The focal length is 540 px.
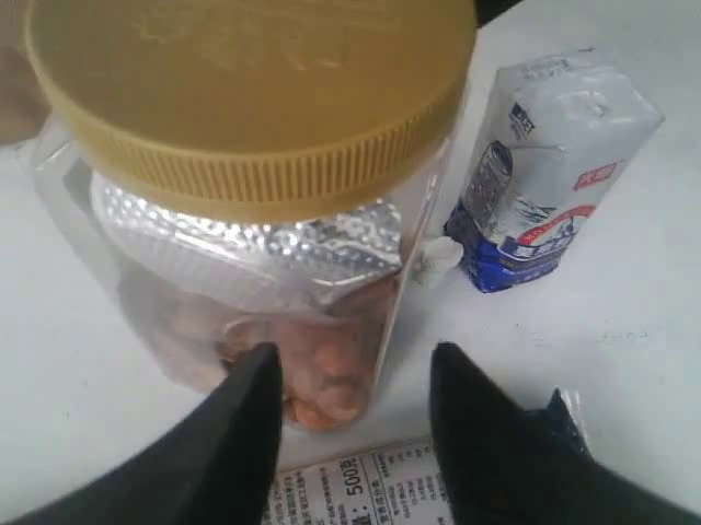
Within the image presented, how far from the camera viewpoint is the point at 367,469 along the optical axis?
0.628 ft

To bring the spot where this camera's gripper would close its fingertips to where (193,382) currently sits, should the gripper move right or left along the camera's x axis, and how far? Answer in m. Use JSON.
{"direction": "left", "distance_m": 0.065}

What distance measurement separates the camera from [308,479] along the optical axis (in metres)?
0.190

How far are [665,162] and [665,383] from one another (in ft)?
0.444

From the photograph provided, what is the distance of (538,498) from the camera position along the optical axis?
64 mm

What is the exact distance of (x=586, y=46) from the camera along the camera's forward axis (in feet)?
1.201

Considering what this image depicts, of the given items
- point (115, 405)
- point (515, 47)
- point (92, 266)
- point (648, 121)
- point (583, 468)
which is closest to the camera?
point (583, 468)

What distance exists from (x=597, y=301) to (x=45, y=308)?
0.251 m

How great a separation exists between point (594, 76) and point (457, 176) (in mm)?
115

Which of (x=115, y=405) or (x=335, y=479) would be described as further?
(x=115, y=405)

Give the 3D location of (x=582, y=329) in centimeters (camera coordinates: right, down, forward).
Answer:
(10.4, 4.1, 24.2)

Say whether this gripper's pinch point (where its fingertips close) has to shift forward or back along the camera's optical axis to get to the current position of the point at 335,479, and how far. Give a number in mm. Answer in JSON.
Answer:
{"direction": "forward", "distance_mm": 69}

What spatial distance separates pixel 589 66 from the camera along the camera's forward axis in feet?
0.609

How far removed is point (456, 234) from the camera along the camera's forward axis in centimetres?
25.7

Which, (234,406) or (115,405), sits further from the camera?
(115,405)

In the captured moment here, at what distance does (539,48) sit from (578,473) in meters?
0.348

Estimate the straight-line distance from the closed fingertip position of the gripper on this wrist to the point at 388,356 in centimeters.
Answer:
11.5

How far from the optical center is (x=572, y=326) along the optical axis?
24.3 centimetres

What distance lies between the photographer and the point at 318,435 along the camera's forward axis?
0.690 ft

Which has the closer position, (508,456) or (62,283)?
(508,456)

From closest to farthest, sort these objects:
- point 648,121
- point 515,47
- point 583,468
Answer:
point 583,468 < point 648,121 < point 515,47

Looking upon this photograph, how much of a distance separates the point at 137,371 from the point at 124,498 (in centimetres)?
17.7

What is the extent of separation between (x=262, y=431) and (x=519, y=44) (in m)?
0.341

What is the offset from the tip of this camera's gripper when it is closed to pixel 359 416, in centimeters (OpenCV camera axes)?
(0.2, 3.8, 9.2)

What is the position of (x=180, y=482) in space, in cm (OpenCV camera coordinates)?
(-2.1, 3.0, 6.8)

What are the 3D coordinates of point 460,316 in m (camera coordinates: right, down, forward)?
(0.050, 0.036, 0.245)

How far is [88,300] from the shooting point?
24.6 cm
